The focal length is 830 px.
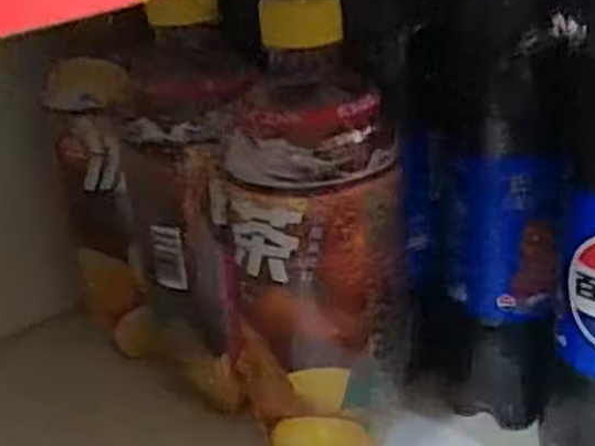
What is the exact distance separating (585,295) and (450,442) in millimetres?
116

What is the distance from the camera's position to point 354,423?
13.83 inches

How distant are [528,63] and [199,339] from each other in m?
0.195

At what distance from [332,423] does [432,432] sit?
6.5cm

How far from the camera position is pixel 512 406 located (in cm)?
38.2

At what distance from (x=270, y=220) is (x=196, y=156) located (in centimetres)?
5.9

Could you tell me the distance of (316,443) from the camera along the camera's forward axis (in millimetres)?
358

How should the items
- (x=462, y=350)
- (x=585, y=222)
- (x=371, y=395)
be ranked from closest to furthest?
(x=585, y=222)
(x=371, y=395)
(x=462, y=350)

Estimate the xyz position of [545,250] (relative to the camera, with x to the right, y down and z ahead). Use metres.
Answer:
(0.102, 0.011, 0.335)

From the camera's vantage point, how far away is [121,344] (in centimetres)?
45.8

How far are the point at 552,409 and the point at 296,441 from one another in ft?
0.368

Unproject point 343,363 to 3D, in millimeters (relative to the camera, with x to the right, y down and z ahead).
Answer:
(19, 59, 340)

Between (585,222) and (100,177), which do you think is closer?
(585,222)

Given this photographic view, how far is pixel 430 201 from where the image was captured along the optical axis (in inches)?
14.80

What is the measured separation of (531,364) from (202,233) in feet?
0.523

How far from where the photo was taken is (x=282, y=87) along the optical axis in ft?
1.162

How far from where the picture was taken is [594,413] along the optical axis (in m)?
0.332

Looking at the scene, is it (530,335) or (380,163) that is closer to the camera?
(380,163)

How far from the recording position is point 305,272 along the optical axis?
1.045 ft

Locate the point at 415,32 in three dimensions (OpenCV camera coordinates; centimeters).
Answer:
(5.1, -8.2, 35.6)

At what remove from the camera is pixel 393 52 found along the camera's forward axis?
36.2 cm

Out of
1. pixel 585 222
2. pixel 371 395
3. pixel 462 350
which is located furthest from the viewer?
pixel 462 350

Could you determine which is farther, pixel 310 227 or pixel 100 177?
pixel 100 177
